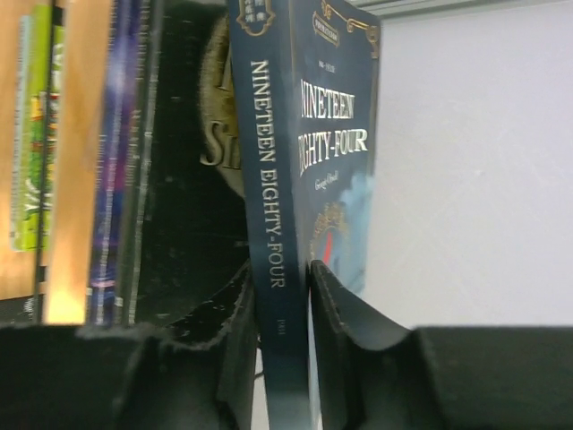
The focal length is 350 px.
**Question:** If a scanner moves across this frame right to left, which of the paperback at (305,55) or the lime green book at (37,98) gets scanned earlier?
**Answer:** The paperback.

**Question:** If this photo were cropped to just its left half, would most of the lime green book at (37,98) survive the crop?
**Answer:** Yes.

